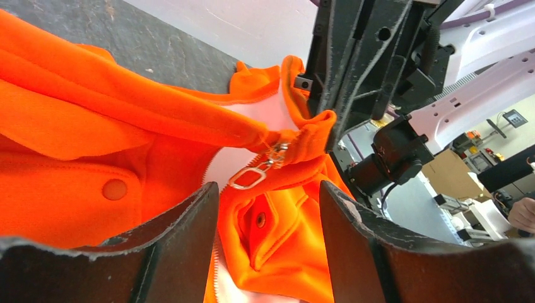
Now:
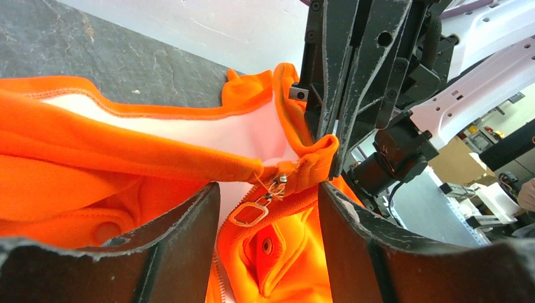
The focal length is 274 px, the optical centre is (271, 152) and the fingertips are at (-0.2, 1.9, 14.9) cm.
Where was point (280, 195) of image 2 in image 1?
[279, 163]
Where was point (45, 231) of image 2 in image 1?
[60, 180]
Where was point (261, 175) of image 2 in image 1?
[265, 138]
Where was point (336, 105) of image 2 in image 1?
[336, 87]
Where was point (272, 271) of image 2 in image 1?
[264, 244]
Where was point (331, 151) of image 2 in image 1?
[329, 124]
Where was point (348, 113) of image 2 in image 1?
[346, 95]
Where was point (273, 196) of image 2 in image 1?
[272, 163]
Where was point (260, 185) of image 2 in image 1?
[262, 154]
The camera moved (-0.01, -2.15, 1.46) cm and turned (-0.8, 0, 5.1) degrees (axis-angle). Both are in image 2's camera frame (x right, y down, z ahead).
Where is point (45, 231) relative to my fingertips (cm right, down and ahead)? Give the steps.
Same point in image 1: (60, 180)
Lens distortion: small
With the camera's turn undone = (60, 180) rotated by (0.8, 0, -5.1) degrees = (64, 195)
Parallax in y = 195 - 231 = -36 px
Pixels from centre = 195 - 152 = 43 px
Depth = (focal length * move down - pixels from centre * move ahead) / parallax = (274 * (-2.15) - 43 * 1.46) / (-36) = (-589.1 - 62.78) / (-36) = -651.88 / (-36) = 18.1 cm
Right of the camera ≈ -15.2 cm
Down from the camera ≈ 5.3 cm
Offset = (right, down, depth) - fingertips = (-15.2, 5.3, 18.1) - (-0.2, 1.9, 14.9) = (-15.0, 3.4, 3.2) cm
Between the fingers? no
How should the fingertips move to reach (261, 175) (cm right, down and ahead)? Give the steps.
Same point in image 1: (265, 138)
Lens distortion: small
With the camera's turn undone = (265, 138) rotated by (0.8, 0, -5.1) degrees = (264, 135)
Parallax in y = 135 - 175 = -40 px
Pixels from centre = 135 - 152 = -17 px
Depth = (focal length * move down - pixels from centre * move ahead) / parallax = (274 * (-2.15) - (-17) * 1.46) / (-40) = (-589.1 - (-24.82)) / (-40) = -564.28 / (-40) = 14.1 cm
Right of the camera = (x - centre x) * depth / focal length = (261 - 271) * 14.1 / 274 = -0.5 cm
Down from the camera = (y - centre y) * depth / focal length = (175 - 152) * 14.1 / 274 = 1.2 cm
Offset = (right, down, depth) - fingertips = (-0.5, 1.2, 14.1) - (-0.2, 1.9, 14.9) = (-0.3, -0.7, -0.8) cm
Between the fingers? maybe
